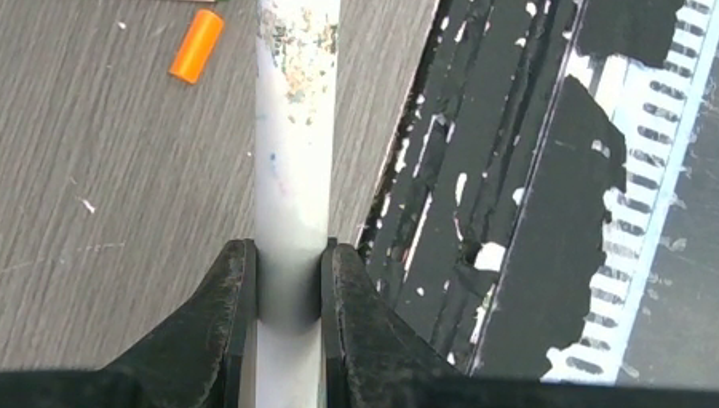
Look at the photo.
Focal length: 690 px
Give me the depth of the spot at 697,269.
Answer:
33.3 centimetres
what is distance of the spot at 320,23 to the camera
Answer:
11.3 centimetres
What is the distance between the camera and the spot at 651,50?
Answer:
32.8 centimetres
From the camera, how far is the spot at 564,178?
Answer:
32.0 centimetres
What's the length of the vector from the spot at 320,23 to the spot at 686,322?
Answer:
28.0 centimetres
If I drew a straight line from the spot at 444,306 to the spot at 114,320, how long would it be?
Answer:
14.3 centimetres
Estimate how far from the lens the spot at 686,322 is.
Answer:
33.1 centimetres
